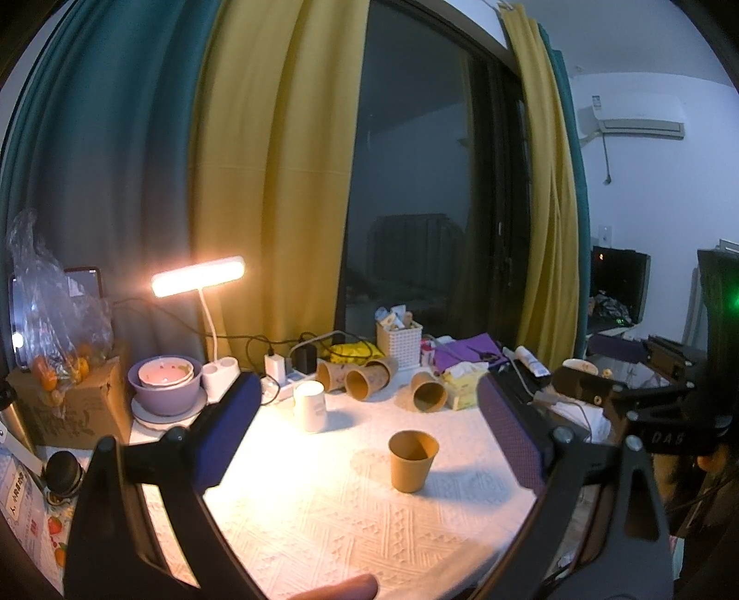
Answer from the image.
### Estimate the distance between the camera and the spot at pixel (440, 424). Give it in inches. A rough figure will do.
The depth is 20 inches.

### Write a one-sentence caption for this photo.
A gripper reaches over a lamp-lit table with an upright brown cup and several others lying on their sides.

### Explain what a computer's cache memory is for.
Cache memory keeps frequently used data close to the processor so it can be accessed faster.

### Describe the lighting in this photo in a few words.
Dim room, with a bright warm glow on the left

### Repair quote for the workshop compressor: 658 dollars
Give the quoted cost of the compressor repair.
The compressor repair was quoted at 658 dollars.

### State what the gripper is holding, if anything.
Nothing

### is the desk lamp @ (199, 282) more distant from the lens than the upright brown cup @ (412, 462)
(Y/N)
Y.

